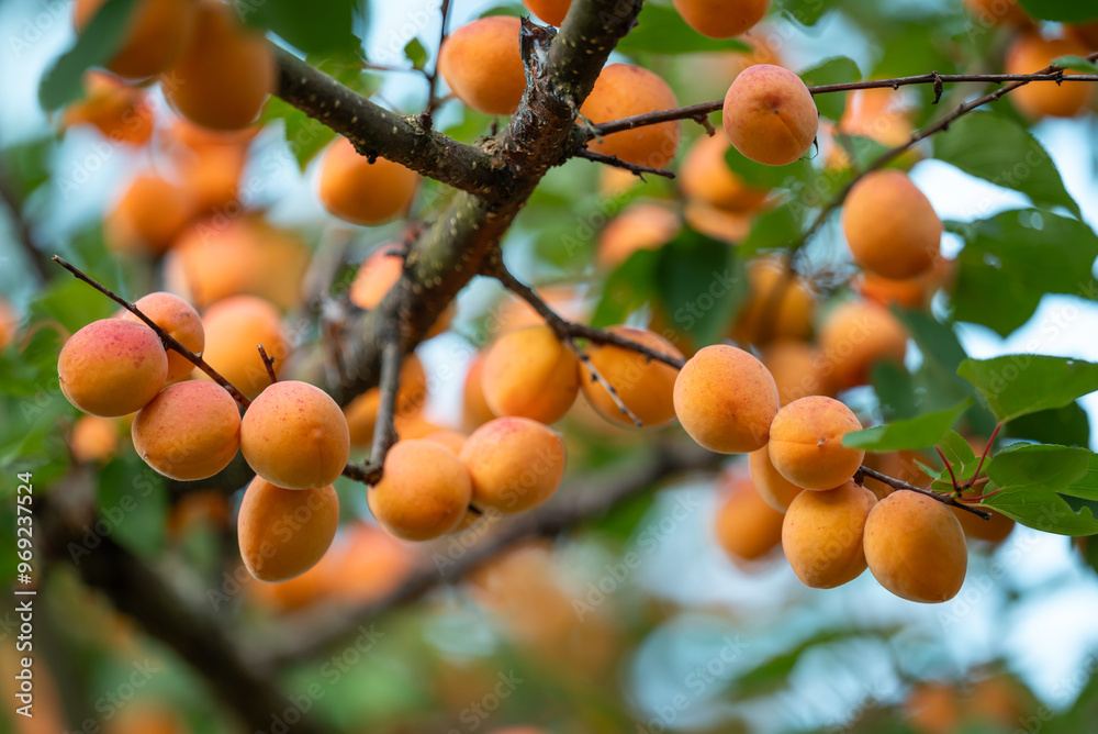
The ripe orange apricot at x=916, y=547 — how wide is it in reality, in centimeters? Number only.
4.1

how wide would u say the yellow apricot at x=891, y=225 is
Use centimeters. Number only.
4.0

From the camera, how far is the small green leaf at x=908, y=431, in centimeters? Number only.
38.7

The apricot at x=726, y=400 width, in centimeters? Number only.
4.1

